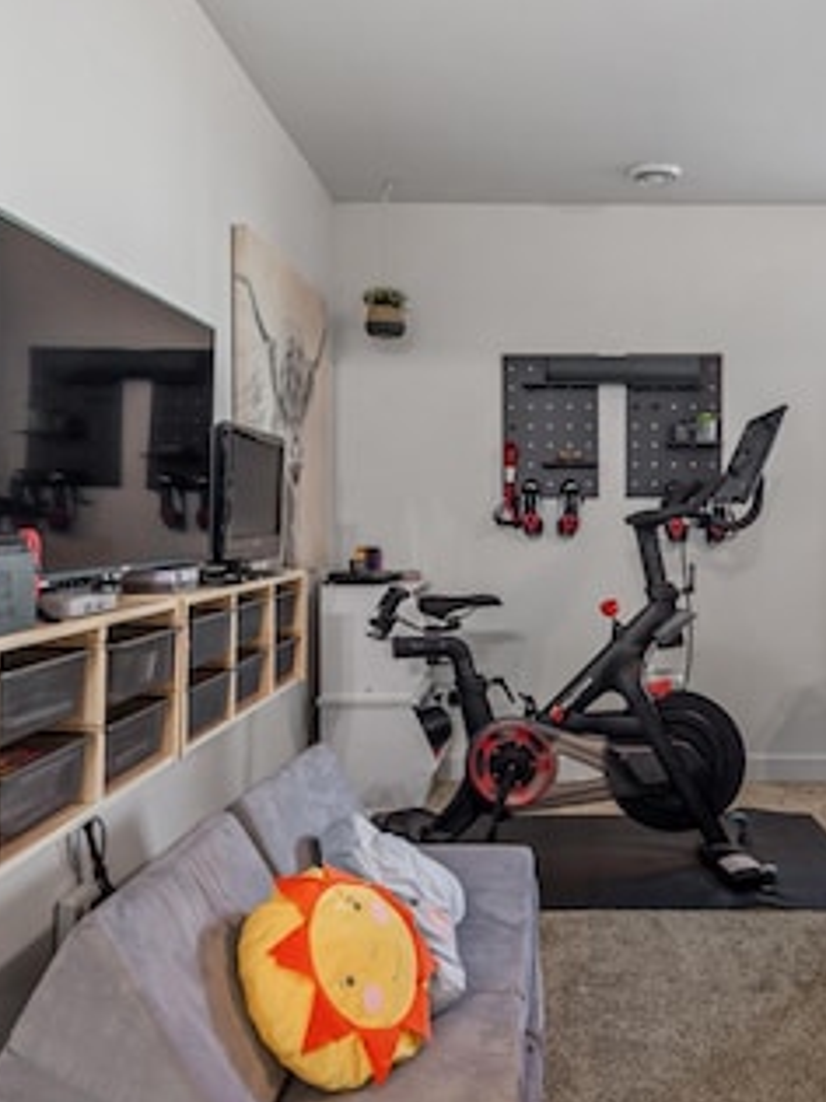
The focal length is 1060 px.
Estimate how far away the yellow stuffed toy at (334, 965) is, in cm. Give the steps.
Opposite edges: (329, 865), (329, 1093)
Real size ≈ 30.7 cm
Size in the image = 1093 - 865 = 228 px
Depth = focal length × real size / size in the image = 1060 × 30.7 / 228 = 142.7 cm
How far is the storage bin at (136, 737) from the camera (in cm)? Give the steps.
Opposite edges: (165, 699), (108, 786)
Real size ≈ 16.0 cm
Size in the image = √((165 - 108)² + (786 - 699)²) = 104 px
Depth = focal length × real size / size in the image = 1060 × 16.0 / 104 = 163.1 cm
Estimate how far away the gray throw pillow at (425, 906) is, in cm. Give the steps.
Opposite edges: (334, 820), (462, 996)
Real size ≈ 38.1 cm
Size in the image = √((462 - 334)² + (996 - 820)²) = 218 px
Depth = focal length × real size / size in the image = 1060 × 38.1 / 218 = 185.3 cm
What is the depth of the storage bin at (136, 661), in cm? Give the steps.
Opposite edges: (120, 629), (119, 705)
Real size ≈ 12.0 cm
Size in the image = √((120 - 119)² + (705 - 629)²) = 76 px
Depth = focal length × real size / size in the image = 1060 × 12.0 / 76 = 167.4 cm
